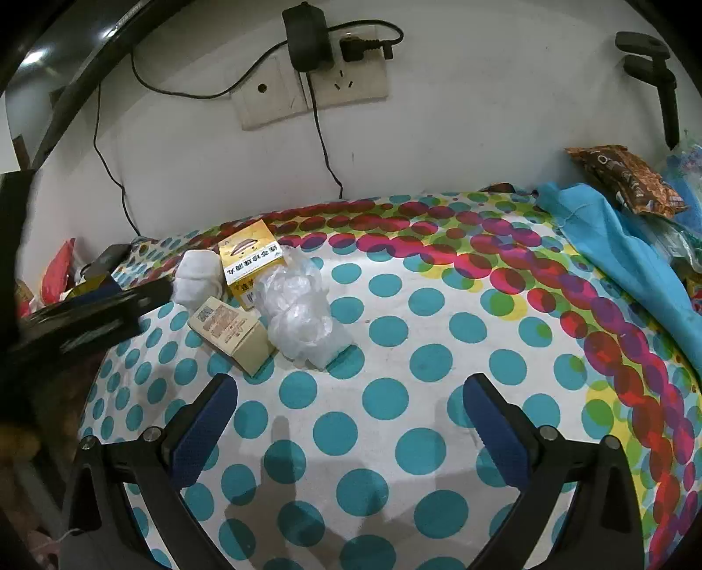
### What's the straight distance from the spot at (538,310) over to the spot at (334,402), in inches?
5.6 in

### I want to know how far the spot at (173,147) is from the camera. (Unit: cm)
27.1 cm

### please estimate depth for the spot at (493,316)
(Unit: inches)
6.1 in

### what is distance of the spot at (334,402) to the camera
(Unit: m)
0.140 m

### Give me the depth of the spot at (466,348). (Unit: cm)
14.5 cm

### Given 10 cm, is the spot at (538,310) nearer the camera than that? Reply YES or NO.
NO

